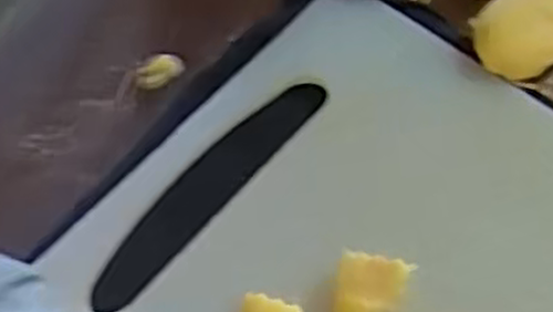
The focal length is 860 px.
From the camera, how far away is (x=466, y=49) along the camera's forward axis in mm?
445

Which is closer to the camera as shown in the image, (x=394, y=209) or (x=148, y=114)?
(x=394, y=209)

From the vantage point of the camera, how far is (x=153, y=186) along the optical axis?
42.4 centimetres

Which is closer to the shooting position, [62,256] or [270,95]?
[62,256]

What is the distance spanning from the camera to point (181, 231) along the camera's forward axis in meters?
0.409

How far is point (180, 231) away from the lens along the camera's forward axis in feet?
1.342

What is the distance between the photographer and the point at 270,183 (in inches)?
16.39

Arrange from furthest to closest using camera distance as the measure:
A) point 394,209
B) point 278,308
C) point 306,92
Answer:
point 306,92 > point 394,209 > point 278,308

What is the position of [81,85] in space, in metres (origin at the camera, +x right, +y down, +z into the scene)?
(-0.104, -0.038, 0.474)

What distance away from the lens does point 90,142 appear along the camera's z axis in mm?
449

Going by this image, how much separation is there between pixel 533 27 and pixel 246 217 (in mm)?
170

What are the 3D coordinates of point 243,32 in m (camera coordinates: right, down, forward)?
(-0.018, -0.067, 0.470)

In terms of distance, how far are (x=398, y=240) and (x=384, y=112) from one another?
0.067 meters

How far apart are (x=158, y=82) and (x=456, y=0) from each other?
18.7cm

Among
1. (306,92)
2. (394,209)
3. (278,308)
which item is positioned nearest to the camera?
(278,308)

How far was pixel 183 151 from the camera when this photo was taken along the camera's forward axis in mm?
435

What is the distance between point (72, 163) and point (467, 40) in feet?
0.698

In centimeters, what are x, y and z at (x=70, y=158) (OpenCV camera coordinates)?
(-10.3, 0.1, 44.5)

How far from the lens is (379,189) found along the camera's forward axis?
16.14 inches

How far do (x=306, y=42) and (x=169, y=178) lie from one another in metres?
0.101

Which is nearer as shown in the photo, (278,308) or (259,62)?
(278,308)

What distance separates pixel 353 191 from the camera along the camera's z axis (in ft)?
1.344

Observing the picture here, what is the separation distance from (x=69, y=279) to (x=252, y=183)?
0.303 feet
